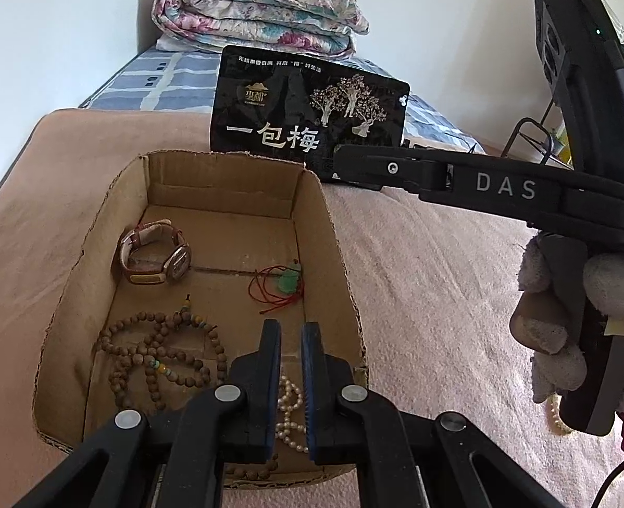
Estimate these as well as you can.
(1) Depth comparison between the open cardboard box seen at (335, 254) and the black snack bag seen at (307, 108): which is farther?
(A) the open cardboard box
(B) the black snack bag
Solution: (B)
(2) Tell me if the wristwatch seen at (156, 254) is farther away than the spot at pixel (360, 200).
(A) Yes
(B) No
Solution: (B)
(3) Okay, the folded floral quilt seen at (260, 11) versus the spot at pixel (90, 13): which one's closer to the camera?
(A) the spot at pixel (90, 13)
(B) the folded floral quilt seen at (260, 11)
Solution: (A)
(4) How much more distant than the spot at pixel (17, 186) is the spot at pixel (154, 118)?
(A) 11.4 in
(B) 6.6 in
(C) 34.1 in
(D) 19.7 in
Solution: (B)
(5) depth from camera for the spot at pixel (413, 58)
(A) 59.2 in
(B) 187.2 in
(C) 127.5 in
(D) 86.9 in
Solution: (A)
(6) The folded floral quilt seen at (260, 11) from the spot at pixel (17, 186), distance?
(A) 36.9 in
(B) 17.3 in
Solution: (A)
(7) Of the two, the spot at pixel (236, 388) and the spot at pixel (324, 314), which is closest to the camera?
(A) the spot at pixel (324, 314)
(B) the spot at pixel (236, 388)
Solution: (B)
